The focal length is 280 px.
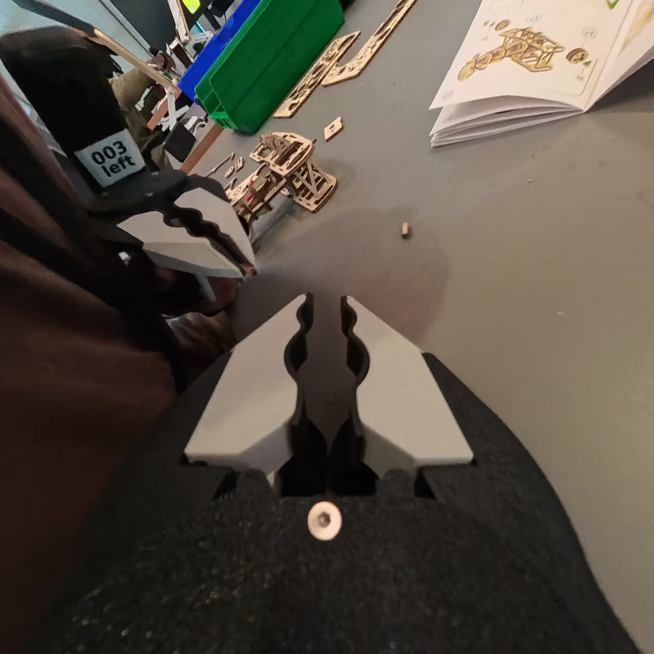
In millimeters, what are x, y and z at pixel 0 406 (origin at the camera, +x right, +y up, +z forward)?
(-117, -28, 103)

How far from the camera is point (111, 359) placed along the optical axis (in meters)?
0.151

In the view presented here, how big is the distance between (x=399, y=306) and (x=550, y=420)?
9.0cm

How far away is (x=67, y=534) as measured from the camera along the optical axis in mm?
103

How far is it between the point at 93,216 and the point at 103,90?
78mm

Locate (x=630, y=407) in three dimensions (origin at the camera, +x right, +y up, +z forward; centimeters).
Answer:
(10.3, -2.7, 9.4)

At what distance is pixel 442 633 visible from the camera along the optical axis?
0.125ft

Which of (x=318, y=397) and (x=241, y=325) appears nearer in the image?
(x=318, y=397)

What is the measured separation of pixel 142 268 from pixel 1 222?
0.070m

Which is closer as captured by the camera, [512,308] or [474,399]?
[474,399]

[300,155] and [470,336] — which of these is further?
[300,155]

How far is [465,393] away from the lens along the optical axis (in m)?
0.079

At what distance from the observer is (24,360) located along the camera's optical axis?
116 millimetres

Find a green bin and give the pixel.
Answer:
[270, 61]

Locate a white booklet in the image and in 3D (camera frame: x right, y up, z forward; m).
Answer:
(538, 65), at (0.123, 0.153, 0.162)

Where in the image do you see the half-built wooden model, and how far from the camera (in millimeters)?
(284, 173), 249 millimeters

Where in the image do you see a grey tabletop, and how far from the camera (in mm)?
(538, 318), 122 mm

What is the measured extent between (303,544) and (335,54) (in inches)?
25.33

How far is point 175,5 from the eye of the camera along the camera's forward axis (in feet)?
5.565

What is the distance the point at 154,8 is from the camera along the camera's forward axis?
2644 millimetres

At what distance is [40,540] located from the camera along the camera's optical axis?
0.316 feet
